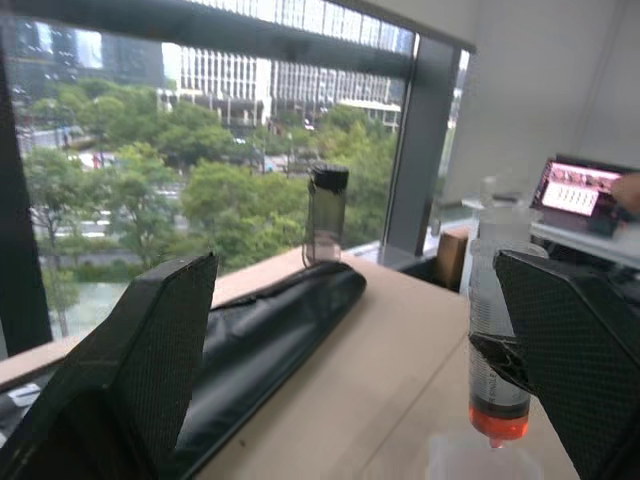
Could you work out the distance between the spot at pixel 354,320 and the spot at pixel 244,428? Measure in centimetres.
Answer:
Around 24.2 cm
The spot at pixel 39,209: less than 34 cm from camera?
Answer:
No
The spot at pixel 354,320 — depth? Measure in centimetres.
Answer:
Around 58.0 cm
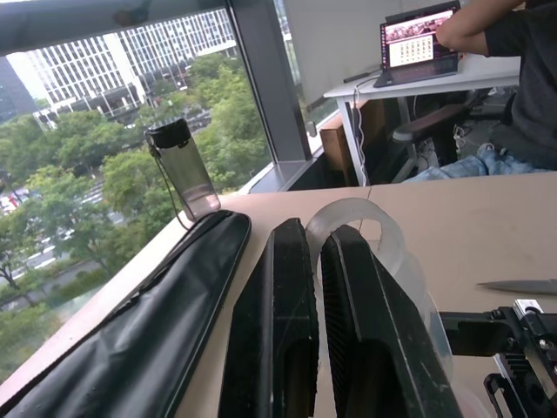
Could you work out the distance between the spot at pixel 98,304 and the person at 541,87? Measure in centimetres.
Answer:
Around 105.9 cm
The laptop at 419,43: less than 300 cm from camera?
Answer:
Yes
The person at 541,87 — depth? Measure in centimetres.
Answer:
Around 85.5 cm
